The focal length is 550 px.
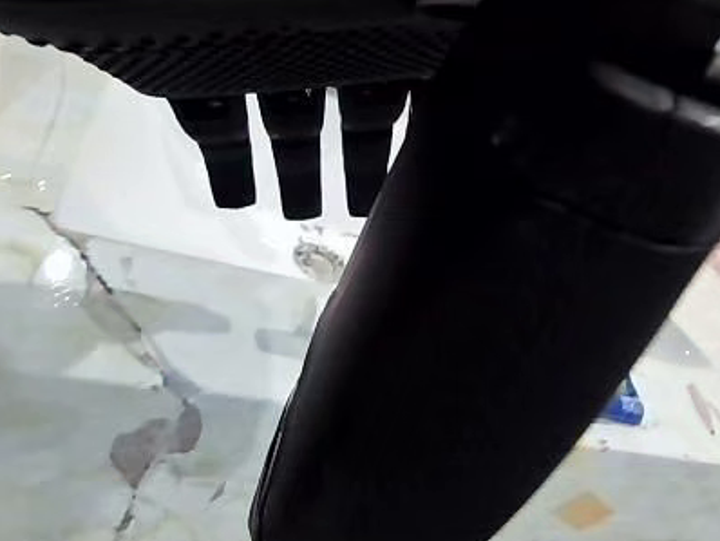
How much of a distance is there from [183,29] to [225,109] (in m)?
0.057

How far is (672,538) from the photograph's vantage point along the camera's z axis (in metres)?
0.352

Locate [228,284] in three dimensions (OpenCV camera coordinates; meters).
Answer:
(-0.060, 0.007, 0.250)

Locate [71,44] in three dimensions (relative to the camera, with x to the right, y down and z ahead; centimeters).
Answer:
(-3.4, -2.7, 6.4)

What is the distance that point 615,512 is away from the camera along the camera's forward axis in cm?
31.7

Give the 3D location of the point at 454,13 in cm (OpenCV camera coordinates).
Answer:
(1.1, -2.9, 6.0)

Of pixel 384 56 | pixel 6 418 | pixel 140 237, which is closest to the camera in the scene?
pixel 384 56

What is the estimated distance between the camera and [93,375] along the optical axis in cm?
18.8

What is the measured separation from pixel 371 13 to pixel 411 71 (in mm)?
18

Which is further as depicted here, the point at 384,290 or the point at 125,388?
the point at 125,388

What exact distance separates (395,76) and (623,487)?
29.8cm

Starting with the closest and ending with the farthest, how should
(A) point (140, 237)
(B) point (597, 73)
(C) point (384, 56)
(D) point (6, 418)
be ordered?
(B) point (597, 73), (C) point (384, 56), (D) point (6, 418), (A) point (140, 237)

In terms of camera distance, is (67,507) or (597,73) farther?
(67,507)

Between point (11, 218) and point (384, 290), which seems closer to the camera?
point (384, 290)

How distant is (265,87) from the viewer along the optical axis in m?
0.080

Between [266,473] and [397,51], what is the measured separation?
5.8cm

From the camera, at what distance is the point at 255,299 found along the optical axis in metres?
0.250

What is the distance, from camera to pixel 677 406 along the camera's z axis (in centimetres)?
34.4

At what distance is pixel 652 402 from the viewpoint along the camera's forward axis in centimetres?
33.3

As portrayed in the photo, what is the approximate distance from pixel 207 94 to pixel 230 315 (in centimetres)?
16.4

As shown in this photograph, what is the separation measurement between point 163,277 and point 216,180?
0.318ft

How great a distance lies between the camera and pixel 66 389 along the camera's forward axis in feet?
0.610

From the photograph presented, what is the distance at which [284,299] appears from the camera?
0.258 meters
